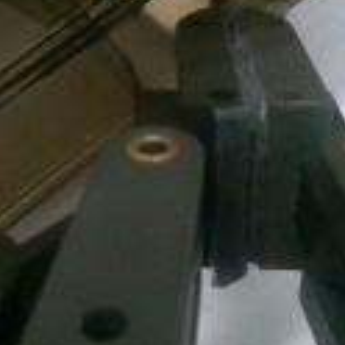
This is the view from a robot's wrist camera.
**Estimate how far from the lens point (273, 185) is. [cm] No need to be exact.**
9 cm.

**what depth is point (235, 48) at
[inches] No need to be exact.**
4 in.

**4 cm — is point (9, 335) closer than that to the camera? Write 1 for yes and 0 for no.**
0

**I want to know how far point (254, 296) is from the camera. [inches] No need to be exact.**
4 in.

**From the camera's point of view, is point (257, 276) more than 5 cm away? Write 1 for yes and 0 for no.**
1

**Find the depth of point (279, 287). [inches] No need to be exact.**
4 in.

